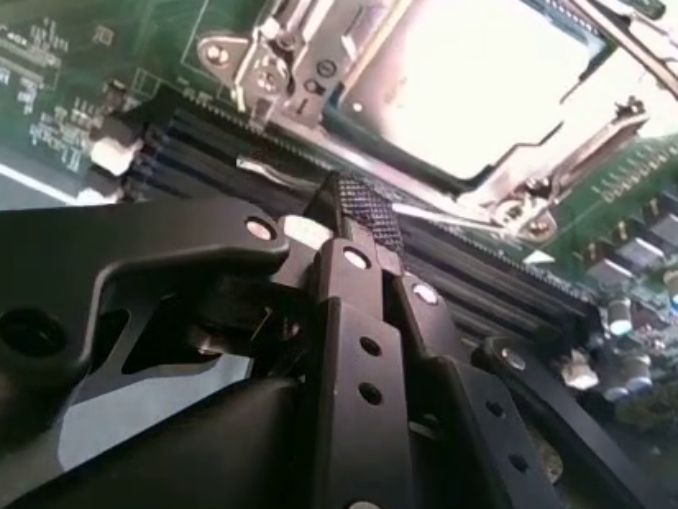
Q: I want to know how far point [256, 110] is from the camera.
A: Estimated at 6.1 in.
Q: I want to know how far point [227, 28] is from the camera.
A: Estimated at 5.7 in.
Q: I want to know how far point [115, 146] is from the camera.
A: Estimated at 6.0 in.
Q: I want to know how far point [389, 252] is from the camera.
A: Estimated at 5.6 in.
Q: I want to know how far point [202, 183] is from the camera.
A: Estimated at 6.9 in.
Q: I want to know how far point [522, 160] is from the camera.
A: Estimated at 6.0 in.
